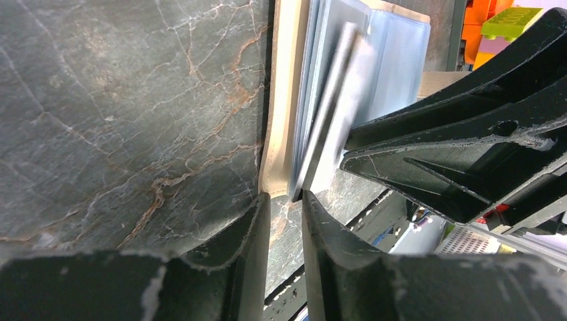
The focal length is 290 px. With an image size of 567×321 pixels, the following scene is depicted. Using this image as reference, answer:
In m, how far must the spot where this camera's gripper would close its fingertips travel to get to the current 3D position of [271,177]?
0.01

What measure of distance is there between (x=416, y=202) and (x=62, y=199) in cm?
16.4

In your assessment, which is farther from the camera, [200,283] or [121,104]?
[121,104]

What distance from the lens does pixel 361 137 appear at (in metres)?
0.18

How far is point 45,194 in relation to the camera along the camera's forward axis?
79mm

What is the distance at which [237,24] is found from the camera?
0.11m

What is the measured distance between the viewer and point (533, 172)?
130 millimetres

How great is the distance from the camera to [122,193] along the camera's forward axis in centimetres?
9.5

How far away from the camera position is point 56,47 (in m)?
0.07

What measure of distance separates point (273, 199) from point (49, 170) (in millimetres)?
101

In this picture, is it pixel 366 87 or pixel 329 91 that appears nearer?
pixel 329 91

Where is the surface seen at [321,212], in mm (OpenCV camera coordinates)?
(13, 20, 110)

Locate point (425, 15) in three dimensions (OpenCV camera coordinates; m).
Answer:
(0.109, -0.116, 0.228)

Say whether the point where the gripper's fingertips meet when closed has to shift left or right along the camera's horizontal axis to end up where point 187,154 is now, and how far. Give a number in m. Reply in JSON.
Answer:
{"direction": "left", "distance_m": 0.036}

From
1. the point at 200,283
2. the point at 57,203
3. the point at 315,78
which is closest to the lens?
the point at 200,283

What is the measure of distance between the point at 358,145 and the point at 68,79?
0.15 metres

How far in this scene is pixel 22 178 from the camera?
7.4 centimetres

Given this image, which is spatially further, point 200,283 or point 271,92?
point 271,92

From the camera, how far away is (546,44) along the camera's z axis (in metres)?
0.13

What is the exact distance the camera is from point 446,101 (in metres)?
0.15

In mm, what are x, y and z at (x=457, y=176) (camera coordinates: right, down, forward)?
(92, 8, 156)

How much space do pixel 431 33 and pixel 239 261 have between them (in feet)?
0.88

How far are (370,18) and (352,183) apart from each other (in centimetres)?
12.0

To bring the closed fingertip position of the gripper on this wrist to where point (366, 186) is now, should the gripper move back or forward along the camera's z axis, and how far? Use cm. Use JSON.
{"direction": "forward", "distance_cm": 10.8}

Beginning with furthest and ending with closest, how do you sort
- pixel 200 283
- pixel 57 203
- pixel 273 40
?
pixel 273 40, pixel 57 203, pixel 200 283

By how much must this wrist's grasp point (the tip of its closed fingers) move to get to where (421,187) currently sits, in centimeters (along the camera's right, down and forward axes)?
(8.1, -0.3, 2.0)
